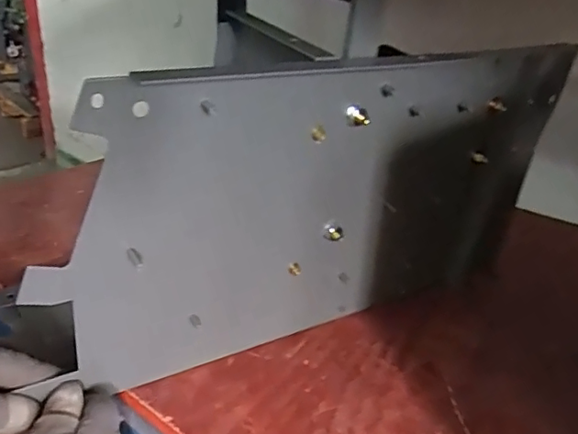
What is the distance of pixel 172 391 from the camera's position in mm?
439

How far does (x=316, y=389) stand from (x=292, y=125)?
0.210 meters

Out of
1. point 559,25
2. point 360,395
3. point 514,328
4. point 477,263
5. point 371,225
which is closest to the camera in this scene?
point 360,395

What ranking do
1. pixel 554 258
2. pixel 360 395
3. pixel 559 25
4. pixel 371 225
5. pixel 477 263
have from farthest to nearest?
1. pixel 559 25
2. pixel 554 258
3. pixel 477 263
4. pixel 371 225
5. pixel 360 395

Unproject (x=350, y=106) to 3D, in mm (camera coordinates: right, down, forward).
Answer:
(43, -79, 409)

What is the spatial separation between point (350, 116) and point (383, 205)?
10.9 centimetres

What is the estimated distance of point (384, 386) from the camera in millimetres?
463

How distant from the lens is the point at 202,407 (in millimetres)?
425

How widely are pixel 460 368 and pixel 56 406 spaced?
321 millimetres

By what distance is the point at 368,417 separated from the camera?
0.429 meters

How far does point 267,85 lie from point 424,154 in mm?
182

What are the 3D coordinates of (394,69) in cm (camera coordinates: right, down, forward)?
(7.6, -10.8, 41.9)

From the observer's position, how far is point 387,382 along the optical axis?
46.8cm

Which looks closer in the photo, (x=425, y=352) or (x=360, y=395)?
(x=360, y=395)

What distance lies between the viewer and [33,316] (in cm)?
53.6

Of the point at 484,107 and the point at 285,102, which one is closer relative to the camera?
the point at 285,102

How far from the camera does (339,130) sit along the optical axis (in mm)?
418

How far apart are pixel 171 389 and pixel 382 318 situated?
0.704ft

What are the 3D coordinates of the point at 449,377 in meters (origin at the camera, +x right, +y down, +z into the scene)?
(0.131, 0.132, 0.475)

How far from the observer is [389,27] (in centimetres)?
94.6

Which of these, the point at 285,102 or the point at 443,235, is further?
the point at 443,235

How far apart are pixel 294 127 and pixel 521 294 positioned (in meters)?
0.339

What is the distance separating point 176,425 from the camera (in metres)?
0.405
